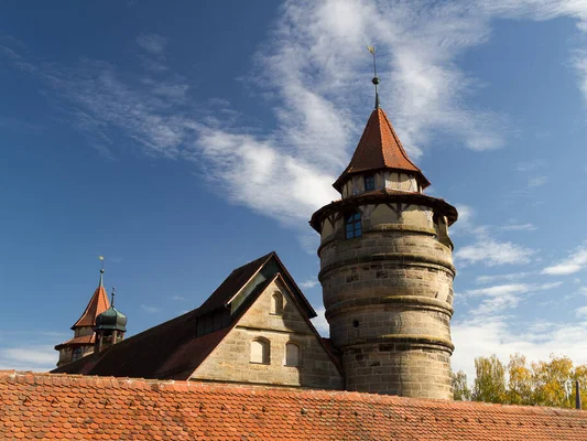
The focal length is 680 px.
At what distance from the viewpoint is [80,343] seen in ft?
163

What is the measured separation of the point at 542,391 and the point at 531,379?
1.59 meters

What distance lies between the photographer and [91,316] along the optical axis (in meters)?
51.0

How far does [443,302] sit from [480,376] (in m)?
29.5

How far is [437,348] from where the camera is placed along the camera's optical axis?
73.0ft

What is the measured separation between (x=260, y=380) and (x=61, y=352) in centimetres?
3496

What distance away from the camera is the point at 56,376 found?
12358 mm

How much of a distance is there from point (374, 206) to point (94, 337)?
3301 centimetres

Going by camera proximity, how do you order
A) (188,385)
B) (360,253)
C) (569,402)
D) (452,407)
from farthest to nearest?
(569,402)
(360,253)
(452,407)
(188,385)

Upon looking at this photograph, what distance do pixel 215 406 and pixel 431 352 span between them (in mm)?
10793

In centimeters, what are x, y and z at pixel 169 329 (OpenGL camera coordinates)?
(-496, -433, -2706)

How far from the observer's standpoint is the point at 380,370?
2167 centimetres

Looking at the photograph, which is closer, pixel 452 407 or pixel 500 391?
pixel 452 407

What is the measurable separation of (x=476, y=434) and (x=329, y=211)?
10654 mm

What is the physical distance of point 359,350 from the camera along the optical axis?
877 inches

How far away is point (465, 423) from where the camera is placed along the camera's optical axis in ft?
51.7

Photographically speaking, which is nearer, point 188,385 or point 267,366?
point 188,385

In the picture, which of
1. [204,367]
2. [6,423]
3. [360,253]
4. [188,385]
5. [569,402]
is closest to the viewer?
[6,423]

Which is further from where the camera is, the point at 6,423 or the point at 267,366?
the point at 267,366

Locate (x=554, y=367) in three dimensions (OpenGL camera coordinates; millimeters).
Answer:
(18348, -10337, -47311)

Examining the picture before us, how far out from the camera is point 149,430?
11.8 meters

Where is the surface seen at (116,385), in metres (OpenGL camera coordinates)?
(-3.31, -3.08, -12.70)

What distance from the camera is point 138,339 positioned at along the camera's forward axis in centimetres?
2966
